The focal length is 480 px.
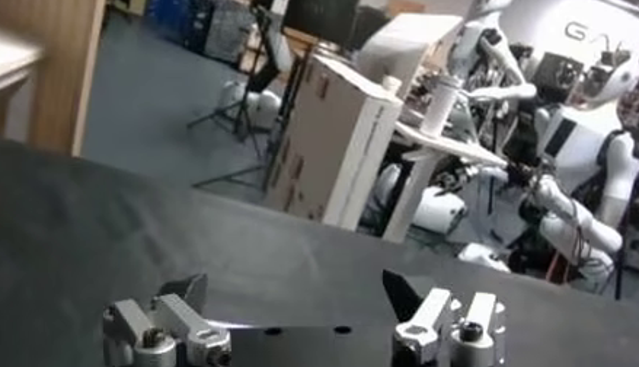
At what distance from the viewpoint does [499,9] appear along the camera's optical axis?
2858 millimetres

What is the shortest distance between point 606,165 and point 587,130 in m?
0.153

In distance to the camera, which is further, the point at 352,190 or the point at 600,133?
the point at 600,133

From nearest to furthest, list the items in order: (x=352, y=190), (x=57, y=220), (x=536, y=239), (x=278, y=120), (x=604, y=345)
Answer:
(x=57, y=220), (x=604, y=345), (x=352, y=190), (x=536, y=239), (x=278, y=120)

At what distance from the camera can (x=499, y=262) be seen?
223.4cm

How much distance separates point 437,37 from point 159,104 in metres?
2.156

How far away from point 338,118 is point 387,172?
1733 millimetres

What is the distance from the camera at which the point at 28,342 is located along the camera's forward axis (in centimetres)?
29.9

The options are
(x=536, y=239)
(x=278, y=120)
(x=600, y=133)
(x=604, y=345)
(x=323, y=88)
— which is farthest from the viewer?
(x=278, y=120)

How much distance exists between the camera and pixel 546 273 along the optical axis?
2261mm

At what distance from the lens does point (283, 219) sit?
0.602m

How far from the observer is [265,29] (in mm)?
3260

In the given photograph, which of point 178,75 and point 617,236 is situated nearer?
point 617,236

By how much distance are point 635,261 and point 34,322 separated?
4429 mm

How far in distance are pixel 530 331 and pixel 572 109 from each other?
68.67 inches

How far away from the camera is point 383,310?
0.498 meters

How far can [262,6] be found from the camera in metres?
3.142

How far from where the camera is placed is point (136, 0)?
19.160 ft

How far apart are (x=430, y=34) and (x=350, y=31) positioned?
0.569m

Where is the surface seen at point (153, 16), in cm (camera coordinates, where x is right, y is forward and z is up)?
(-215.7, 595.5, 216.0)

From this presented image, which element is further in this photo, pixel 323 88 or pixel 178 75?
pixel 178 75

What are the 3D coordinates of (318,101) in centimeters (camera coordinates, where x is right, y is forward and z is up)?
(-0.9, 169.9, 29.3)

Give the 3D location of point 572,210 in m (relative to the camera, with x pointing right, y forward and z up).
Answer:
(0.883, 1.755, -0.092)
